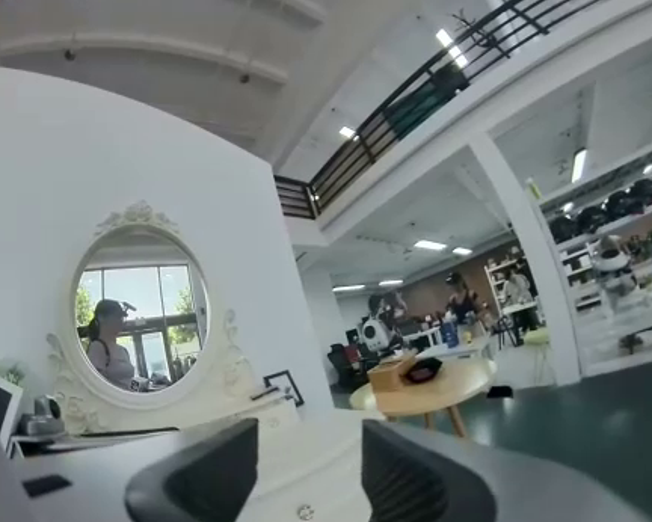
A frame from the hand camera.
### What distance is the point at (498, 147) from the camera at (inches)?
About 76.4 in

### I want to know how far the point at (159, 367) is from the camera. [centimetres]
About 55.4 cm

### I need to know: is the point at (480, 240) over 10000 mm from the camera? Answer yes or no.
No

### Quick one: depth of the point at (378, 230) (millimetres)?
About 3806 mm

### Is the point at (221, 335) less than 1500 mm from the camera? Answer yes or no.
Yes

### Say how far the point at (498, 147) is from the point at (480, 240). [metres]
About 3.837 m

